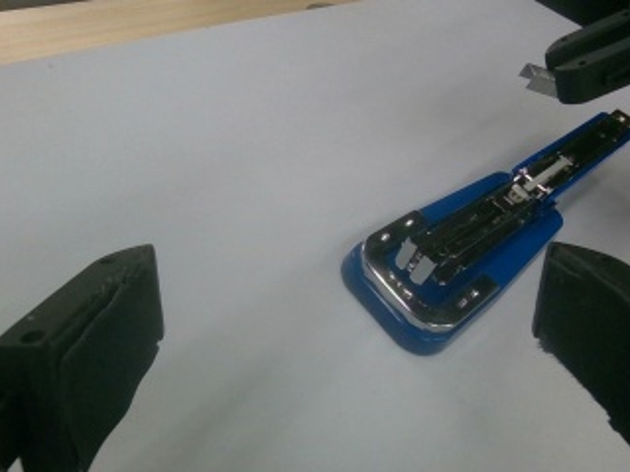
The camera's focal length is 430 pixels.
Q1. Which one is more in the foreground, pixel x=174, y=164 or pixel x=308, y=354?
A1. Pixel x=308, y=354.

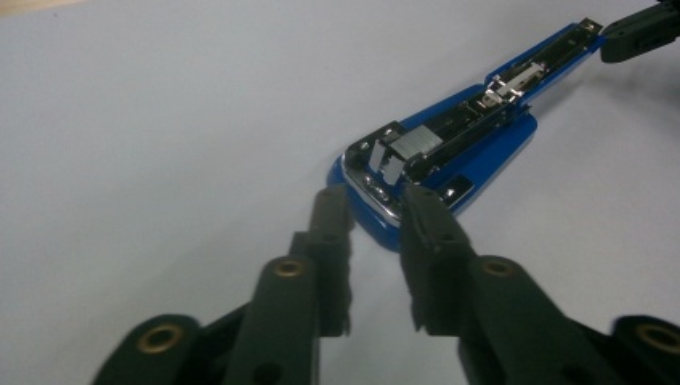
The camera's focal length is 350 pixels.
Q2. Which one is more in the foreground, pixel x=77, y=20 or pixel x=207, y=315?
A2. Pixel x=207, y=315.

